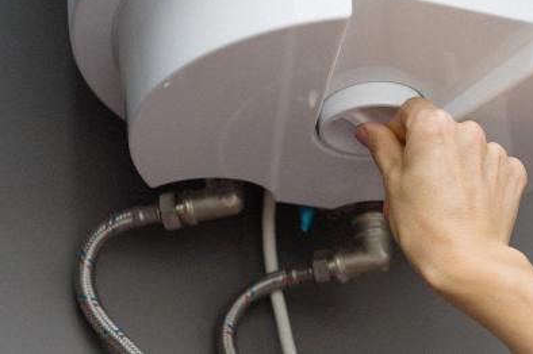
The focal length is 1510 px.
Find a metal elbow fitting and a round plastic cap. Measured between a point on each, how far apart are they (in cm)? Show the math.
Metal elbow fitting: at (200, 204), depth: about 92.2 cm
Round plastic cap: at (359, 112), depth: about 84.9 cm
Gap across the image: about 11.1 cm
Depth gap = 92.2 - 84.9 = 7.3 cm
Straight-line distance = sqrt(gap across the image^2 + depth gap^2) = sqrt(11.1^2 + 7.3^2) = 13.3 cm
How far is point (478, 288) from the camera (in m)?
0.73
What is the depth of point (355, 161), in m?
0.89
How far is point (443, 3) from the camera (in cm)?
79.4
